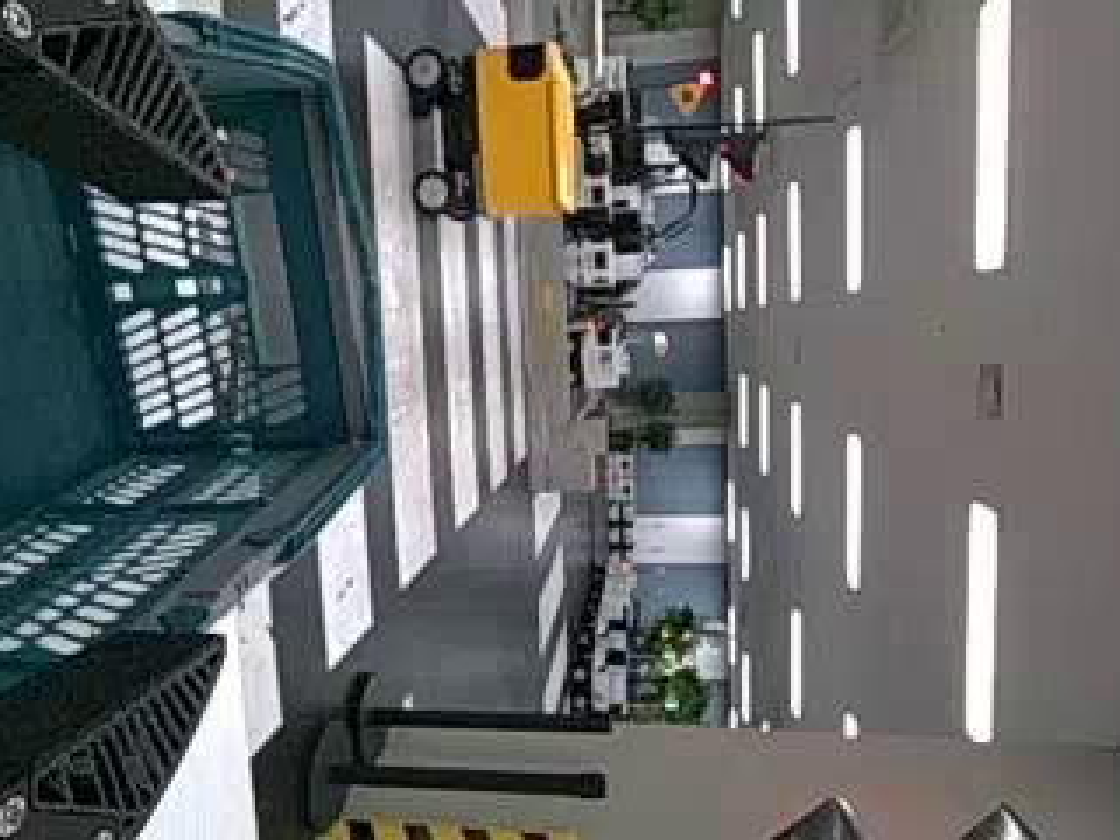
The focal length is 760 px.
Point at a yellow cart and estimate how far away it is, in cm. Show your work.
Location: (498, 92)
Edge pixels: (489, 50), (499, 214)
Size in the image = sqrt((499 - 489)**2 + (214 - 50)**2) = 164 px
Real size ~ 70.1 cm
Depth = focal length * real size / size in the image = 760 * 70.1 / 164 = 324.9 cm
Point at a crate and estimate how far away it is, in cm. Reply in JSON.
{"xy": [131, 397], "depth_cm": 41.3}
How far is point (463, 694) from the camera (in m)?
4.195
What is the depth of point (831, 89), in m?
6.403
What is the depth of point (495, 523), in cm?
503.2
